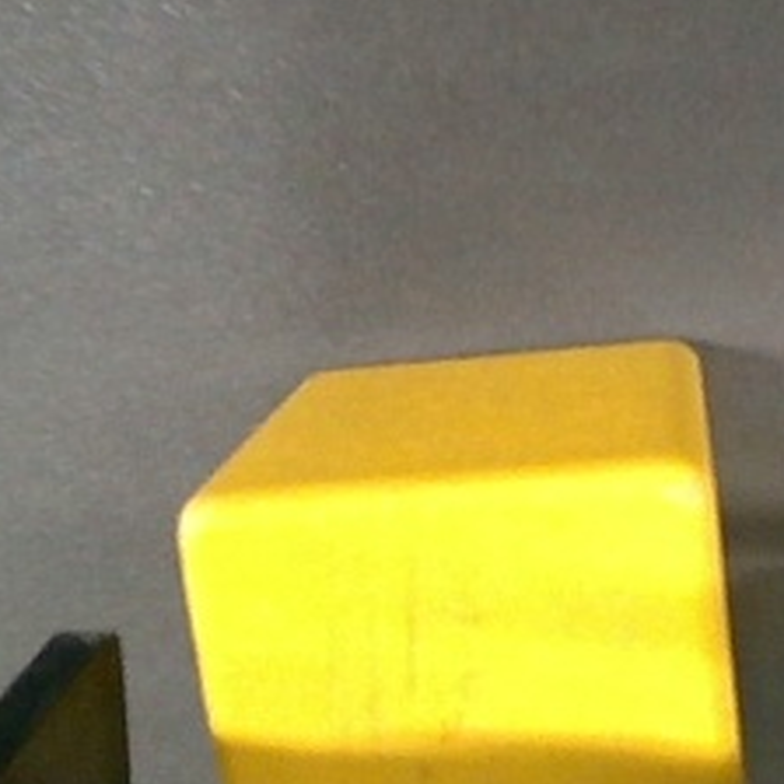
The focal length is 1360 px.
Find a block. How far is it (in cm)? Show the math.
Location: (467, 586)
Opposite edges: (203, 697), (733, 647)
Size in the image = sqrt((733 - 203)^2 + (697 - 647)^2) = 532 px
True size: about 4.7 cm
Distance = focal length * true size / size in the image = 1360 * 4.7 / 532 = 12.0 cm
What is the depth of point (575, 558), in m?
0.116
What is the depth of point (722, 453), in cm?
17.0
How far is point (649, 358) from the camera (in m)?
0.159
